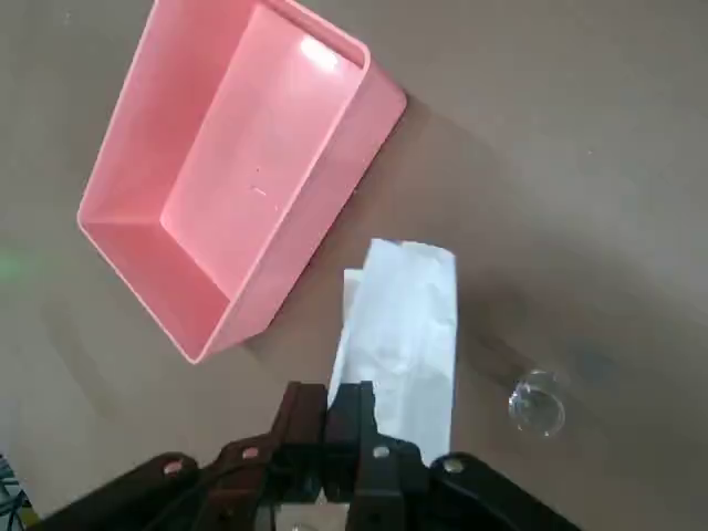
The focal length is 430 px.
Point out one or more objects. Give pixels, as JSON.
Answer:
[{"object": "glass", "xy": [537, 406]}]

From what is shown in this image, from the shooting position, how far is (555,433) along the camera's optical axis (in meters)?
0.36

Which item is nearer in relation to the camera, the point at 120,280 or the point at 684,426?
the point at 684,426

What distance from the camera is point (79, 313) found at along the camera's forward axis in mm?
676

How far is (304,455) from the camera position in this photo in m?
0.11

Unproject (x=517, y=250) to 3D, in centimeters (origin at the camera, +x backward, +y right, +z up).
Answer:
(-36.3, 13.6, 1.7)

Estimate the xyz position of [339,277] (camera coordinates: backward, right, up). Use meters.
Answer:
(-0.447, -0.019, -0.007)

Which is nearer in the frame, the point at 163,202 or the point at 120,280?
the point at 163,202

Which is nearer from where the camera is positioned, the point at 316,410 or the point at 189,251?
the point at 316,410

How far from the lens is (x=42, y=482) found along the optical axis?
2.520ft

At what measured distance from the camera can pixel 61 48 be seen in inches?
25.50

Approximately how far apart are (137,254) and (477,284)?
37.8 centimetres

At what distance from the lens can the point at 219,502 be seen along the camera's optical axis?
8.4cm

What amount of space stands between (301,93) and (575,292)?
32.8 centimetres

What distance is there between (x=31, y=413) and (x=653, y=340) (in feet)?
3.13

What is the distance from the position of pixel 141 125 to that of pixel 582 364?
49.3cm

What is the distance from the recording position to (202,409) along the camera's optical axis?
1.828 ft

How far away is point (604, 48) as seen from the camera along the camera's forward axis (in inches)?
12.71
